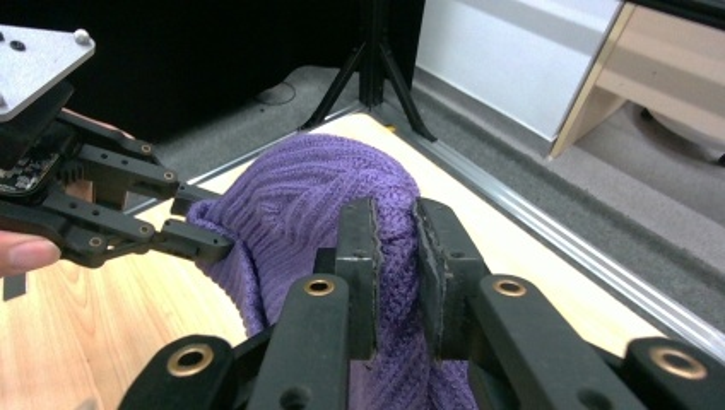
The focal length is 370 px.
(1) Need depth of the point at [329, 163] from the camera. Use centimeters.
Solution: The depth is 15.7 centimeters.
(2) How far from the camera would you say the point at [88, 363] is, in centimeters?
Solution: It's 36.9 centimeters away.
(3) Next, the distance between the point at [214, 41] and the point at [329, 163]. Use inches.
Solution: Approximately 56.5 inches.
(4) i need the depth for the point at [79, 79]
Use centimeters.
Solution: The point at [79, 79] sits about 114.3 centimeters away.
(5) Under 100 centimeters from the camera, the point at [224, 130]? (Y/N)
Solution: N
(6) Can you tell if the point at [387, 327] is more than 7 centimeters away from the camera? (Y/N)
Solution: Y
